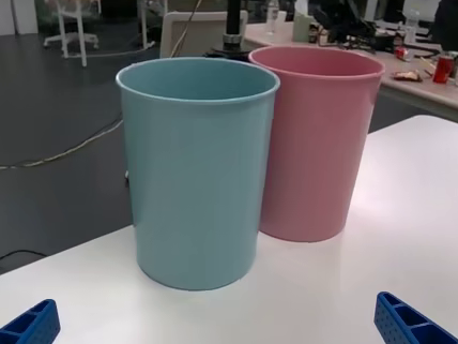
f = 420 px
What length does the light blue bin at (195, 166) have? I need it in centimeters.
The maximum extent of the light blue bin at (195, 166) is roughly 26.9 cm.
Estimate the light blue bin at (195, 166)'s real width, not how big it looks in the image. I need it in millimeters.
Width-wise, the light blue bin at (195, 166) comes in at 147 mm.
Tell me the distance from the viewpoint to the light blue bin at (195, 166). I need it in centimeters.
The estimated depth of the light blue bin at (195, 166) from the camera is 38.8 cm.
